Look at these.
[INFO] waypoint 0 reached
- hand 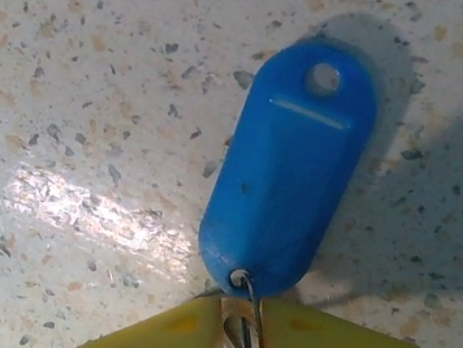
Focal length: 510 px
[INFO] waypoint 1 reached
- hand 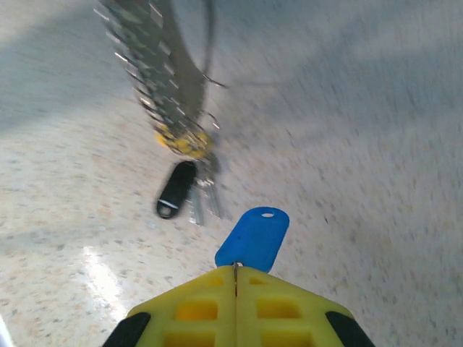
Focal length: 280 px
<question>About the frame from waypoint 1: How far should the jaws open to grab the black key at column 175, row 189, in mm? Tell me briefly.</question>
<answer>Looks like 20 mm.</answer>
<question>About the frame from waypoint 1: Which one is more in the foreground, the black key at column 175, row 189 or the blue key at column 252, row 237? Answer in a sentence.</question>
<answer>The blue key is the nearer one.</answer>
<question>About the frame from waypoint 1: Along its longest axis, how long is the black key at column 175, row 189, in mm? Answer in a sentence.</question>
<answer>It's about 48 mm long.</answer>
